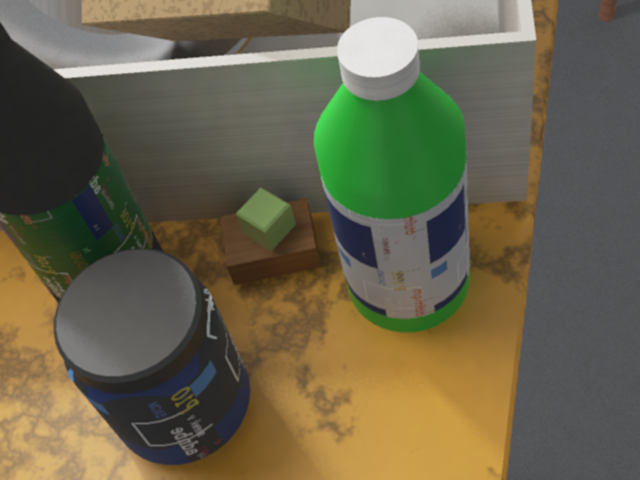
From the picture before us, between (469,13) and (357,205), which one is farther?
(469,13)

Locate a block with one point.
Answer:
(276,261)

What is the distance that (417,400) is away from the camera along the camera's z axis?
0.466 m

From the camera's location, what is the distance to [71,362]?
39.6 centimetres

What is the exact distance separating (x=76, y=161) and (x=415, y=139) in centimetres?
14.1

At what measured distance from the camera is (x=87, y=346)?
1.307ft

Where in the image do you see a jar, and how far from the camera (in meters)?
(153, 355), 0.392 meters

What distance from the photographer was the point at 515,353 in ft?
1.550

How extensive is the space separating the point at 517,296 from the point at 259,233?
13.3 centimetres

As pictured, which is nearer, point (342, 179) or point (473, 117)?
point (342, 179)

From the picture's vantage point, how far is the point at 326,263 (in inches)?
20.29

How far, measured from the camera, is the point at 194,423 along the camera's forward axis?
1.411 feet

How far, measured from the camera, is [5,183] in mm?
395

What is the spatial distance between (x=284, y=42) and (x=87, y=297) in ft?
0.832

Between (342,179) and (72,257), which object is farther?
(72,257)

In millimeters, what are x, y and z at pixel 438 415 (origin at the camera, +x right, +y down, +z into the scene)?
(56, 83, 460)

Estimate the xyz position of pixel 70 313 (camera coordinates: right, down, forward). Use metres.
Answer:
(-0.104, 0.031, 0.408)

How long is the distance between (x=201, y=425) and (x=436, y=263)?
128 millimetres

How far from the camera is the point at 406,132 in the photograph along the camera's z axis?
37.7cm
